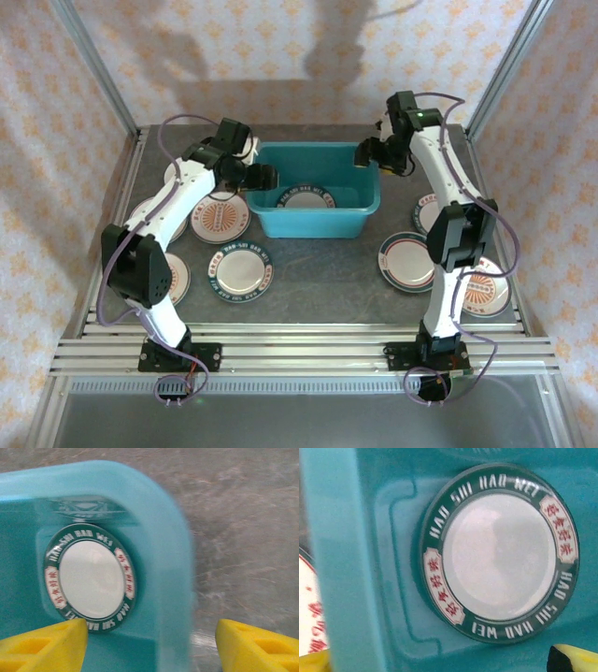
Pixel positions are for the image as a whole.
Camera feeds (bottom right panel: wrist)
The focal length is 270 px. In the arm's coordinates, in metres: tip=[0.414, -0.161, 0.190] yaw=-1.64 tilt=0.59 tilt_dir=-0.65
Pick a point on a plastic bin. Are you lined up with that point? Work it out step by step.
Plastic bin: pixel (347, 567)
Spot straight below the gripper: (390, 605)
Offset right in the picture ≈ -0.033 m
Offset up in the picture ≈ 0.033 m
Picture right, in the arm's axes = (cos(yaw), sin(yaw)) = (cos(-1.64), sin(-1.64)) = (-0.069, -0.998)
Picture up, in the arm's axes = (-sin(yaw), cos(yaw)) = (0.998, -0.069)
Move = offset right * picture right + offset up * picture up = -0.033 * (-0.069, -0.998) + 0.033 * (0.998, -0.069) = (0.035, 0.031) m
Target = tip + move = (0.414, -0.161) + (0.035, 0.031) = (0.449, -0.130) m
Length of the move = sqrt(0.035^2 + 0.031^2) = 0.047 m
Lined up (within 0.02 m)? 0.047 >= 0.02, so no
